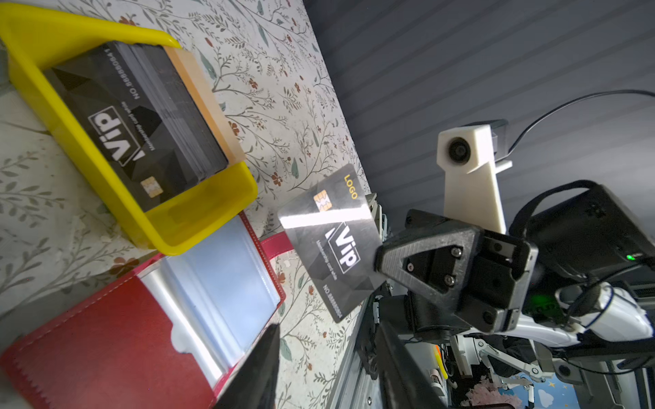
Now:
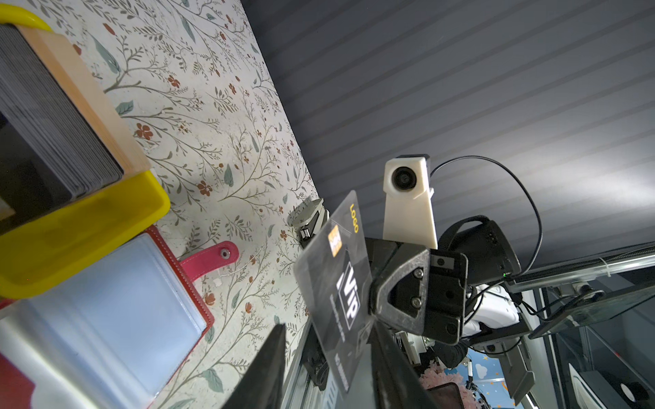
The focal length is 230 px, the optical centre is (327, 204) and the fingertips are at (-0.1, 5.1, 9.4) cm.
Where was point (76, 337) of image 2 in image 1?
[194, 293]
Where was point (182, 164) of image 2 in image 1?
[260, 157]
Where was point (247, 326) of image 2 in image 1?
[310, 306]
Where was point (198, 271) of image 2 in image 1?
[273, 251]
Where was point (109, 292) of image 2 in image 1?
[214, 261]
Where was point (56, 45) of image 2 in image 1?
[185, 60]
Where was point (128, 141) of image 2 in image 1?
[230, 136]
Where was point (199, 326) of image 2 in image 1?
[275, 299]
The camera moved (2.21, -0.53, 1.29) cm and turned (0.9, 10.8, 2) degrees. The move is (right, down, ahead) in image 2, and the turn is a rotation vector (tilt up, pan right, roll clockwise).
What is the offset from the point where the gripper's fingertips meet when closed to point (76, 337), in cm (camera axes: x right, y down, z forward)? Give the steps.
Same point in image 1: (194, 293)
Lens distortion: small
Corrected for the turn = (194, 293) rotated by (-0.9, -10.8, -2) degrees = (131, 316)
Parallax in x = 131 − 76 = 55 px
Pixels from centre = 131 − 327 = -196 px
Depth = (focal length × move right − pixels from centre × move ahead) / parallax = (230 × 2.21 − (-196) × 1.29) / 55 = (508.3 − (-252.84)) / 55 = 761.14 / 55 = 13.8 cm
Right of the camera ≈ -15.1 cm
Down from the camera ≈ 7.5 cm
Offset = (right, down, depth) − fingertips = (-15.1, 7.5, 13.8) − (-0.1, 5.1, 9.4) = (-15.0, 2.4, 4.4) cm
Between the fingers? no
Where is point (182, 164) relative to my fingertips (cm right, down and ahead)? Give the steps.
Same point in image 1: (260, 157)
Lens distortion: small
Corrected for the turn = (260, 157) rotated by (-0.9, -10.8, -2) degrees = (208, 161)
Parallax in x = 208 − 182 = 26 px
Pixels from centre = 208 − 327 = -119 px
Depth = (focal length × move right − pixels from centre × move ahead) / parallax = (230 × 2.21 − (-119) × 1.29) / 26 = (508.3 − (-153.51)) / 26 = 661.81 / 26 = 25.5 cm
Right of the camera ≈ -16.2 cm
Down from the camera ≈ -4.2 cm
Offset = (right, down, depth) − fingertips = (-16.2, -4.2, 25.5) − (-0.1, 5.1, 9.4) = (-16.1, -9.3, 16.1) cm
Between the fingers? no
